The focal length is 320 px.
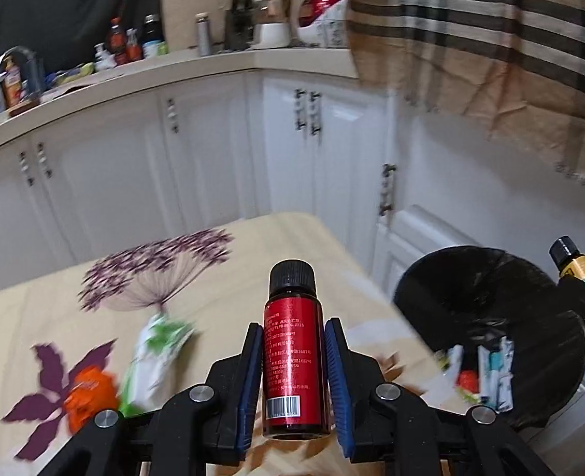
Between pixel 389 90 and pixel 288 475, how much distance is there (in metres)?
0.613

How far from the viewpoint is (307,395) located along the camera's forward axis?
95 millimetres

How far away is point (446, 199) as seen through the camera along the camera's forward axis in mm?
523

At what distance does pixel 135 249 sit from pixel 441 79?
46.2cm

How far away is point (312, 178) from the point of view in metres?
0.919

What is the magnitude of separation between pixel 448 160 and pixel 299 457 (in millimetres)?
506

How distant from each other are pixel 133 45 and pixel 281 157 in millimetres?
963

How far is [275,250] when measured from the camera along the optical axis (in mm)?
307

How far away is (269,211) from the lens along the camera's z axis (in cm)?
130.0

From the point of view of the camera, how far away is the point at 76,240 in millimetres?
917

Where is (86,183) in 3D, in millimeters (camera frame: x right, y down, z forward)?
(-660, -182, 855)

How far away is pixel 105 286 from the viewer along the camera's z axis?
275 millimetres

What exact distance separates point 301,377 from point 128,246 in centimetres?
112.1

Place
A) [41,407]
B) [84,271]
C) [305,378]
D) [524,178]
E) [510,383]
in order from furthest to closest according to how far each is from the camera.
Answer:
[524,178] → [510,383] → [84,271] → [41,407] → [305,378]

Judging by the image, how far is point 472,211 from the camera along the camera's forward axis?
0.480 metres

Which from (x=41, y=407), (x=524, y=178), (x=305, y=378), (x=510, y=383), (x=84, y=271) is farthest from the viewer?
(x=524, y=178)

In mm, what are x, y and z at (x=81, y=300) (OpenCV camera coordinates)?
(-209, 59, 259)

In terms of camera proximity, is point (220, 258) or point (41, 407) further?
point (220, 258)

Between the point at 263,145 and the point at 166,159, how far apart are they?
356 mm

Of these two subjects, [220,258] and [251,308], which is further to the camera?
[220,258]

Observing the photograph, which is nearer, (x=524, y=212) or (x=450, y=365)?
(x=450, y=365)

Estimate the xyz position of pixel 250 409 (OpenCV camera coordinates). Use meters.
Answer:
(-0.011, 0.045, 0.075)

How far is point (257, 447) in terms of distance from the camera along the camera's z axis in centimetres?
15.6
